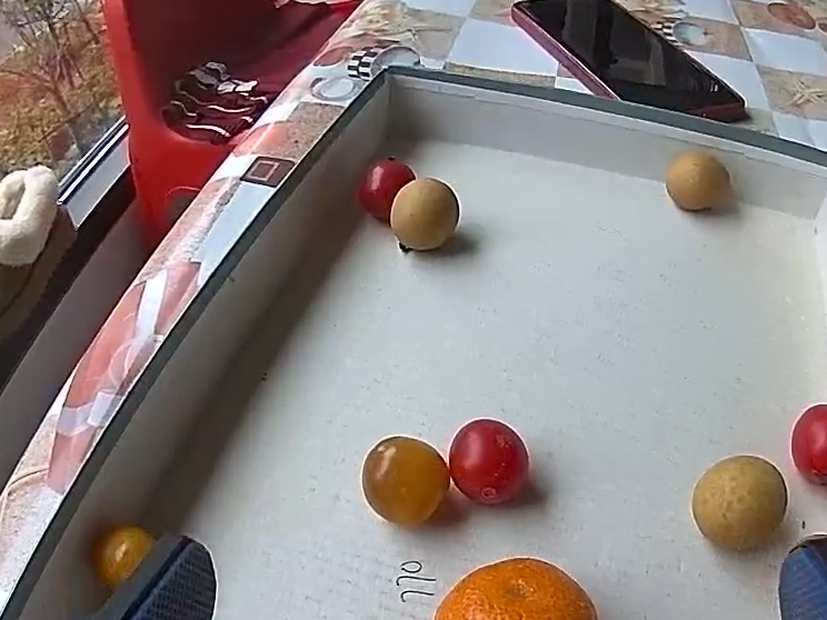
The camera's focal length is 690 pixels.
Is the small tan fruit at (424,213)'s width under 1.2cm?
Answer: No.
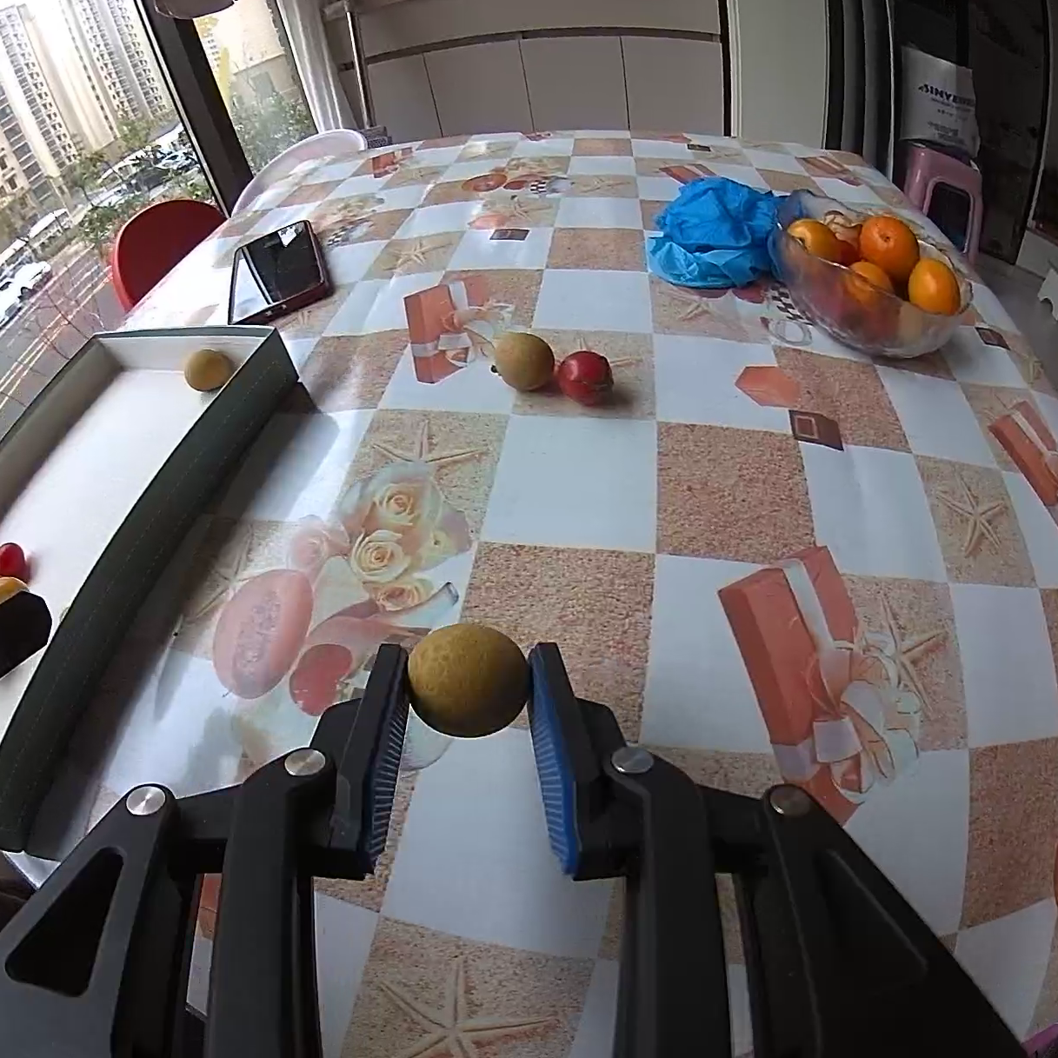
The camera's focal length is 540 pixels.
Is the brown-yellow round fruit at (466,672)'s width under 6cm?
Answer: Yes.
